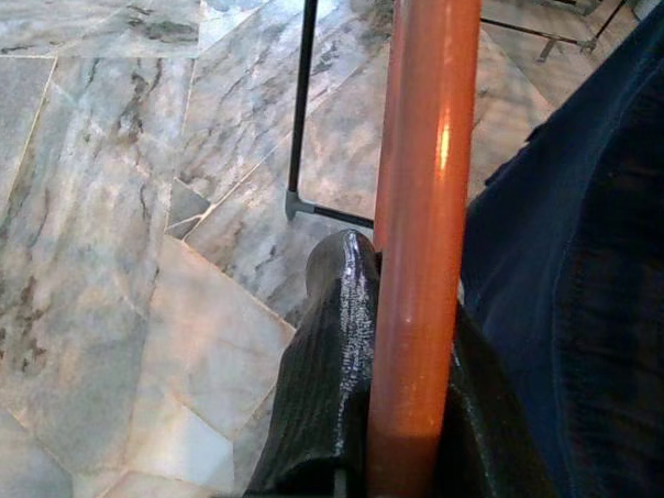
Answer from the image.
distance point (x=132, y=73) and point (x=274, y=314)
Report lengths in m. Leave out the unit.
0.638
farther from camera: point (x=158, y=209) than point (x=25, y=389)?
Yes
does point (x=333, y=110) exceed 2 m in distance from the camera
No
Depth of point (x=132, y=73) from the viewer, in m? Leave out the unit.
0.982
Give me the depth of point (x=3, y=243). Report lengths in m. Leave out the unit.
0.822
